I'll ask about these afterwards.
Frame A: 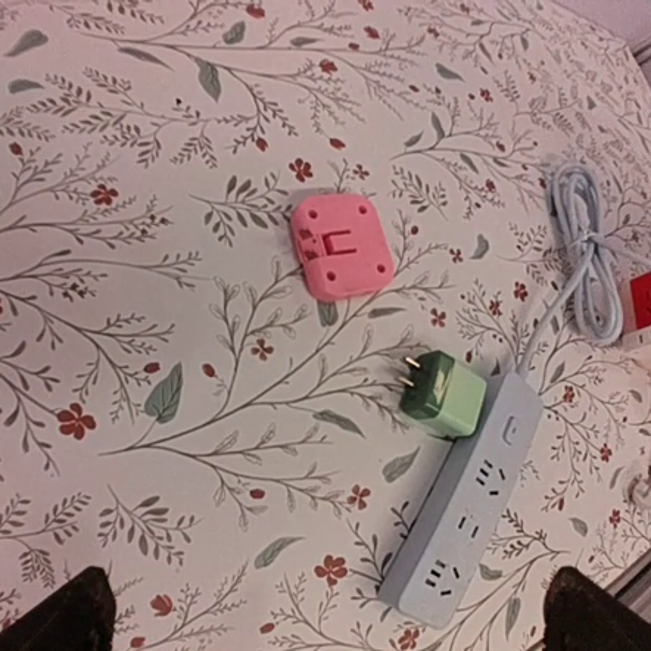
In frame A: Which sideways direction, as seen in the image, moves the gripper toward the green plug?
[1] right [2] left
1
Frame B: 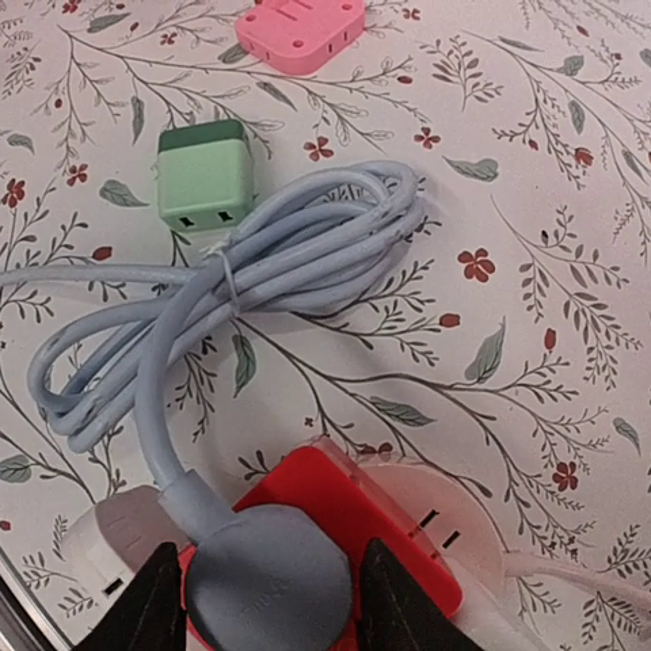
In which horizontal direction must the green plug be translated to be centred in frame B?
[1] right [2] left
1
